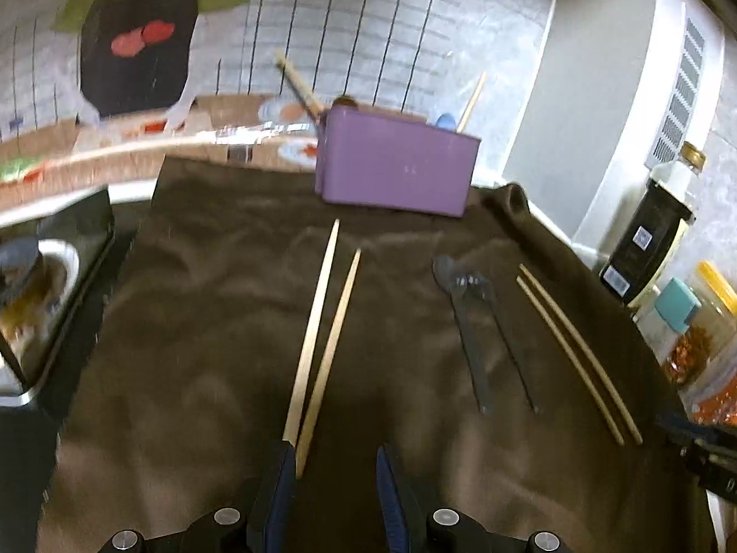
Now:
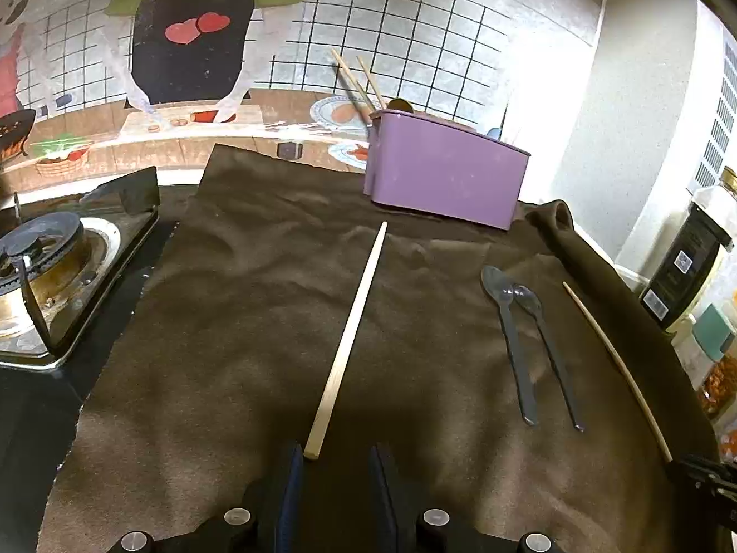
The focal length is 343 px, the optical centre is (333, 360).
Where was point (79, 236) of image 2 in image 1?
[40, 265]
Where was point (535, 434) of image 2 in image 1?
[492, 423]
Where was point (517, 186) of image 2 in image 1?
[469, 173]
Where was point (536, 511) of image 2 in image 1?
[496, 498]
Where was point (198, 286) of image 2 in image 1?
[156, 306]
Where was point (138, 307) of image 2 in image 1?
[101, 333]
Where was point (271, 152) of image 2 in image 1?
[221, 158]
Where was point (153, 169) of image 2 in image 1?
[105, 190]
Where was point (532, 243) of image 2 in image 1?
[487, 228]
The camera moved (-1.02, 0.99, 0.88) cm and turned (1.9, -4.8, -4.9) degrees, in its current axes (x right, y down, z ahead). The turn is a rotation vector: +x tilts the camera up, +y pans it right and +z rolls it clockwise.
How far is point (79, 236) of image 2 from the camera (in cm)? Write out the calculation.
Match in image 1: (40, 265)
Lens distortion: too large to triangulate
Depth ≈ 20.8 cm
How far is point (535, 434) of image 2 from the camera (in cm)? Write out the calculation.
Match in image 1: (492, 423)
Lens distortion: too large to triangulate
Depth ≈ 18.1 cm
